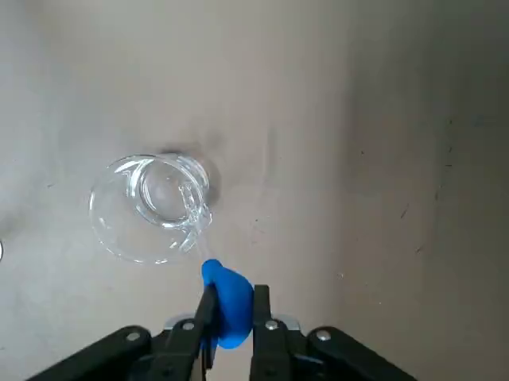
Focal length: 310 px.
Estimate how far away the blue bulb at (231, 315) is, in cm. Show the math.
Actual span ≈ 3.6 cm
Endpoints: (225, 267), (236, 347)
Span in the image = sqrt((236 - 225)^2 + (347 - 267)^2) = 81 px
Distance from the camera = focal length * actual span / span in the image = 310 * 3.6 / 81 = 13.8 cm
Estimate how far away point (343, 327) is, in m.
0.42
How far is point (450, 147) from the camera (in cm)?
39.4
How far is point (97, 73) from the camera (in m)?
0.34
